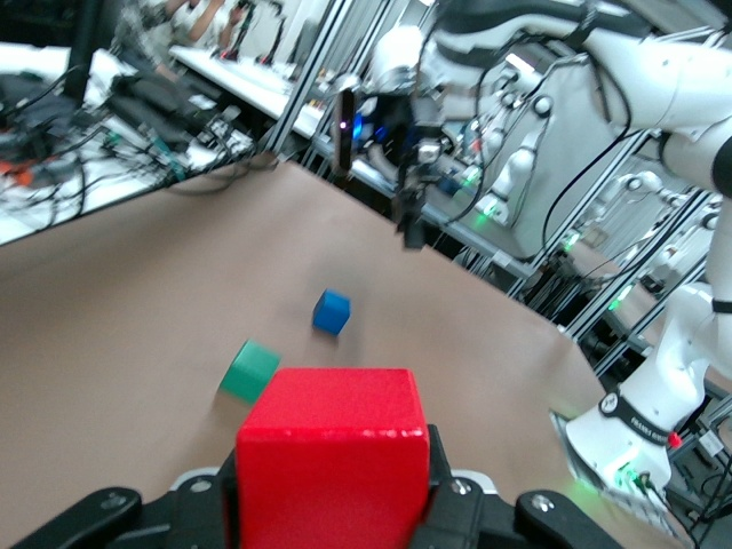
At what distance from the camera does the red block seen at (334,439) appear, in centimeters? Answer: 11 centimeters.
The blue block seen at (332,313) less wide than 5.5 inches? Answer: Yes.
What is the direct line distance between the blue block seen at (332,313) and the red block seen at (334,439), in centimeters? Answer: 64 centimeters.
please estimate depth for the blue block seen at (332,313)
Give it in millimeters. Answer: 748 millimeters.
